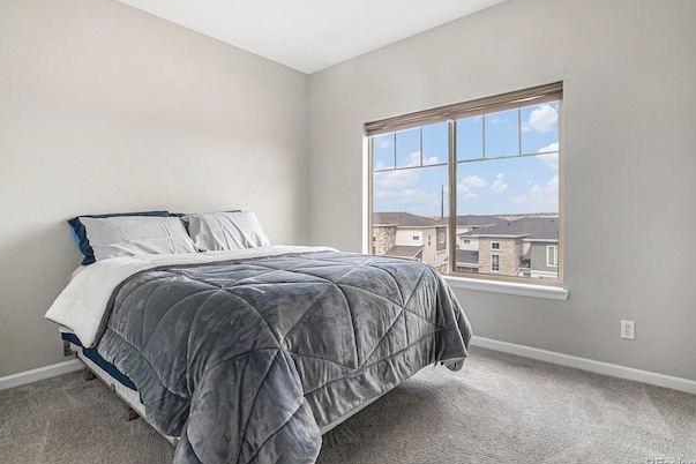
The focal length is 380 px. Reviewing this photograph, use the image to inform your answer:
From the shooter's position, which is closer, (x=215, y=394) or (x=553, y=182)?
(x=215, y=394)

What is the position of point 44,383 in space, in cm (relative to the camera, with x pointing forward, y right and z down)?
(236, -189, 94)

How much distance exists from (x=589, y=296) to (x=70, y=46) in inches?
151

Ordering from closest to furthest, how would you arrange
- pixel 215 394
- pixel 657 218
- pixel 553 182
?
1. pixel 215 394
2. pixel 657 218
3. pixel 553 182

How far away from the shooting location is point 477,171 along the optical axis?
307 cm

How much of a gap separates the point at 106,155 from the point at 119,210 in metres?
0.40

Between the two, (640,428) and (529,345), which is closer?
(640,428)

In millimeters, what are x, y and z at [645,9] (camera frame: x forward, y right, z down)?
(2210, 1778, -1327)

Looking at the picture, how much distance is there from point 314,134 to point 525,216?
237cm

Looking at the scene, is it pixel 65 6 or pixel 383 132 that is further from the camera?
pixel 383 132

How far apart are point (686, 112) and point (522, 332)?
1.68 metres

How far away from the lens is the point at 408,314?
188 cm

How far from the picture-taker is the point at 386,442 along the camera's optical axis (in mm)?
1668

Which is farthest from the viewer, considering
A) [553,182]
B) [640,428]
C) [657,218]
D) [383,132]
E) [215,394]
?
[383,132]

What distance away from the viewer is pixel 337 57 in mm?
3739

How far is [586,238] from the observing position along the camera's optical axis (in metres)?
2.46

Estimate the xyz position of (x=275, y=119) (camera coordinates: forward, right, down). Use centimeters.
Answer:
(387, -75, -116)

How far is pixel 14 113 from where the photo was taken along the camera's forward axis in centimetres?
231

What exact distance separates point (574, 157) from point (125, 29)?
3.35 m

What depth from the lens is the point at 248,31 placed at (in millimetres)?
3228

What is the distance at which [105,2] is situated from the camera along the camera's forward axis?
2685 millimetres

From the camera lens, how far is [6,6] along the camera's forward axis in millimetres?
2271

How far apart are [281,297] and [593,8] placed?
2678 mm
